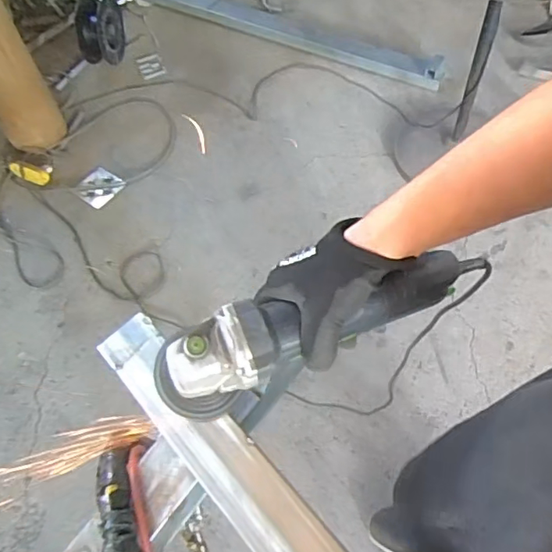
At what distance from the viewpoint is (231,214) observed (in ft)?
5.563

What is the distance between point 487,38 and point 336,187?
22.68 inches

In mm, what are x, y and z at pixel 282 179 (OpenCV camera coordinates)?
(20, -305, 1716)

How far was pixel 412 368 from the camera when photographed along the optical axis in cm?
139.9

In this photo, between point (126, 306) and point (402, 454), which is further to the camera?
point (126, 306)

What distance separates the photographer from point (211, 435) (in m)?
0.505

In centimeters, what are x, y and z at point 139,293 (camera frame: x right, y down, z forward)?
(-38.7, 5.1, 153.8)

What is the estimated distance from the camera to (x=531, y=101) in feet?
1.258

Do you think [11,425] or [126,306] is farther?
[126,306]

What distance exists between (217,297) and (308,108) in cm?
81.0

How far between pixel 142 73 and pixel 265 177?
2.224 feet

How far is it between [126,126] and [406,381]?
1278mm

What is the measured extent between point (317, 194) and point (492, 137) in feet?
4.253

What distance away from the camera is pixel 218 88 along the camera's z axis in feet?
6.340

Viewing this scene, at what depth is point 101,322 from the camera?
4.897 feet

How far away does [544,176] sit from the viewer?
0.388m

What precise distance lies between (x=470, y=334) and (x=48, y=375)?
111.8cm

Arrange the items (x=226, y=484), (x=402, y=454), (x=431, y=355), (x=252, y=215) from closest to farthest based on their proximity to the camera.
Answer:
(x=226, y=484)
(x=402, y=454)
(x=431, y=355)
(x=252, y=215)

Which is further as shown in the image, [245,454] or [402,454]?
[402,454]

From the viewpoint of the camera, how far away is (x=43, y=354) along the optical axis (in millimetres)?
1460

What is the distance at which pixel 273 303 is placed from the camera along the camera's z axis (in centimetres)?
47.3

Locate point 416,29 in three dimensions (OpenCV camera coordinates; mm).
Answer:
(525, -921, 2010)

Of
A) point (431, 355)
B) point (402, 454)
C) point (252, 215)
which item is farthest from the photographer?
point (252, 215)
